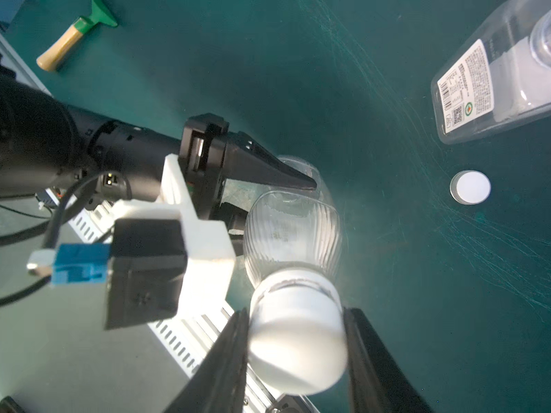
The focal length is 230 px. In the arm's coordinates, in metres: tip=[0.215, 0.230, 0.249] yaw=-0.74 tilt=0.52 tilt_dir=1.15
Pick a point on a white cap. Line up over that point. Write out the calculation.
White cap: at (298, 343)
Going straight down, the gripper lands at: (301, 327)
Offset right in the image ≈ 0.000 m
Offset up in the image ≈ 0.000 m
Image right, in the arm's axes = (cos(yaw), sin(yaw)) = (cos(-0.74), sin(-0.74)) = (0.738, -0.674)
Image up, in the arm's axes = (-sin(yaw), cos(yaw)) = (0.674, 0.738)
Move = offset right · image right + offset up · image up = 0.000 · (0.738, -0.674) + 0.000 · (0.674, 0.738) = (0.000, 0.000) m
Target = tip + move = (0.215, 0.230) + (0.000, 0.000) = (0.215, 0.230) m
Length of the move = √(0.000² + 0.000²) = 0.000 m
Lined up before moving (within 0.02 m)? 0.000 < 0.02, so yes
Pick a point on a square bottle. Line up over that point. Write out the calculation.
Square bottle: at (515, 81)
Going straight down, the gripper lands at: (301, 327)
Offset right in the image ≈ 0.148 m
Offset up in the image ≈ 0.132 m
Image right, in the arm's axes = (cos(yaw), sin(yaw)) = (cos(-0.74), sin(-0.74)) = (0.738, -0.674)
Image up, in the arm's axes = (-sin(yaw), cos(yaw)) = (0.674, 0.738)
Move = offset right · image right + offset up · image up = 0.148 · (0.738, -0.674) + 0.132 · (0.674, 0.738) = (0.198, -0.002) m
Target = tip + move = (0.215, 0.230) + (0.198, -0.002) = (0.413, 0.228) m
Length of the move = √(0.198² + (-0.002)²) = 0.198 m
Lined up before moving (within 0.02 m)? 0.198 ≥ 0.02, so no
